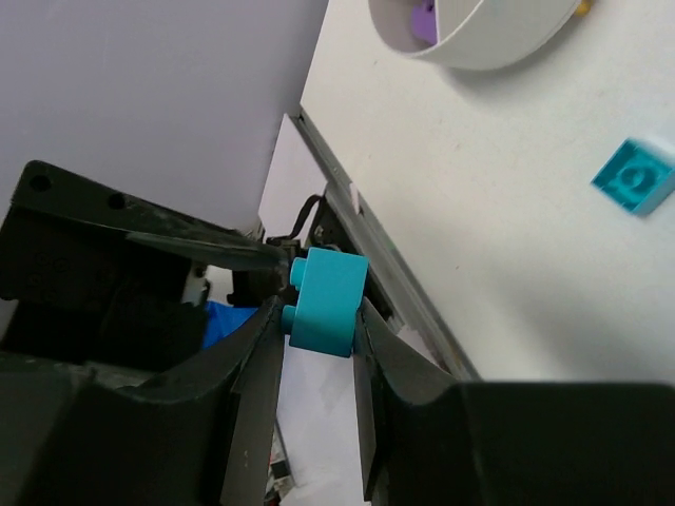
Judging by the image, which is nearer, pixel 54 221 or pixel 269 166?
pixel 54 221

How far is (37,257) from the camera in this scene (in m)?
0.184

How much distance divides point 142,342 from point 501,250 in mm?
274

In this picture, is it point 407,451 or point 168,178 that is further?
point 168,178

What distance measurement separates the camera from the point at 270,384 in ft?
0.358

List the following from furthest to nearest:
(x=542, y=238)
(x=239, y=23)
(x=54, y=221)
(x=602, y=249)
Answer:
(x=239, y=23), (x=542, y=238), (x=602, y=249), (x=54, y=221)

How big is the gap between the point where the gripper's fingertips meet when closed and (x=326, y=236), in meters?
0.438

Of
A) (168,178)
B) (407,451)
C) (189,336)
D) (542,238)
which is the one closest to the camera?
(407,451)

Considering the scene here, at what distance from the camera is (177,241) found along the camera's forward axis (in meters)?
0.176

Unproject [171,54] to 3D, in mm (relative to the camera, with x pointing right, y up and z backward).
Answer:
(-229, 282, -562)

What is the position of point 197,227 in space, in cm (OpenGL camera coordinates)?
(-6.0, 1.4, -17.6)

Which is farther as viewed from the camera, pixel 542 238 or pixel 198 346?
pixel 542 238

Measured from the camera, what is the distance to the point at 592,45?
26.7 centimetres

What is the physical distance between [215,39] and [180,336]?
0.503 m

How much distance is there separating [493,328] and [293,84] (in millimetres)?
503

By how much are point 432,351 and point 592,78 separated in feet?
0.894

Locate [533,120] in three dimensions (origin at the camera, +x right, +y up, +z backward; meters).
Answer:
(0.147, 0.104, -0.308)

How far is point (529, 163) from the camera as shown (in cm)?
31.3

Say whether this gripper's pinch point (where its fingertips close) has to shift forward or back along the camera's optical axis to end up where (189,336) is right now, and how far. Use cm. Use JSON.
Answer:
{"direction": "forward", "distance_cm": 6.8}

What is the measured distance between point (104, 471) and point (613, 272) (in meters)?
0.304

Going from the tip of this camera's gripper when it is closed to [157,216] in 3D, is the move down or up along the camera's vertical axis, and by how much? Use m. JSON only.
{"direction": "up", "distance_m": 0.035}

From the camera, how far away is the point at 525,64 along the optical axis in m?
0.310

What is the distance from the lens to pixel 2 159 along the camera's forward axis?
0.574 meters

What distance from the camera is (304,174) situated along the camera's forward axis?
64.4 centimetres

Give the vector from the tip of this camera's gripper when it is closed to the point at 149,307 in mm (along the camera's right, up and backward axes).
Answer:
(-89, -8, -59)

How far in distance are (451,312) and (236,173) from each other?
19.75 inches

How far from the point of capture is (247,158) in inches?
28.84
